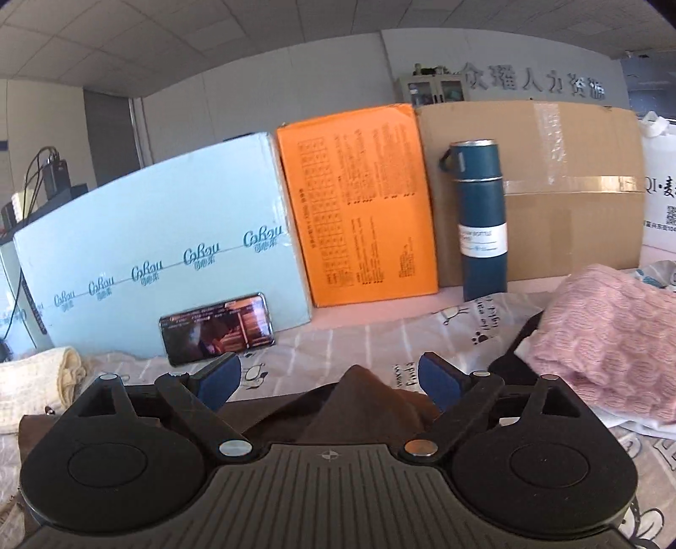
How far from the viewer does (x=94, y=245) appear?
363 mm

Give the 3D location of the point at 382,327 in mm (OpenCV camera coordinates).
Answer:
(70, 58, 392)

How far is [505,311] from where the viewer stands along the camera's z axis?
34.2 centimetres

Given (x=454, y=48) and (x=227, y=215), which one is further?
(x=454, y=48)

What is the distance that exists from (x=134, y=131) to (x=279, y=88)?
6.670 ft

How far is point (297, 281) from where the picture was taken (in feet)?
1.427

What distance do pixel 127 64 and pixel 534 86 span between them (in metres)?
5.153

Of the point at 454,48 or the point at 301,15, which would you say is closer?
the point at 301,15

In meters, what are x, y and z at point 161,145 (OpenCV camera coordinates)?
(-2.263, -1.861, 3.609)

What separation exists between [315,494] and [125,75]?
407.9 cm

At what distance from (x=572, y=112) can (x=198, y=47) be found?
3.685m

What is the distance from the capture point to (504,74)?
10.161 ft

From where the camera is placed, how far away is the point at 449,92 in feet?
9.928

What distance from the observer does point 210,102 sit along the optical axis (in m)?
3.441

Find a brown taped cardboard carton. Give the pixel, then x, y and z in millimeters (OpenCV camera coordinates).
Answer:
[570,190], at (368, -138, 358)

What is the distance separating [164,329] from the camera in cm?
40.8

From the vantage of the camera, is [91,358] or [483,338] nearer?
[483,338]

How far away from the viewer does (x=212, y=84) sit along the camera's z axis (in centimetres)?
335.4

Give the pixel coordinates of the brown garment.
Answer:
(359, 400)
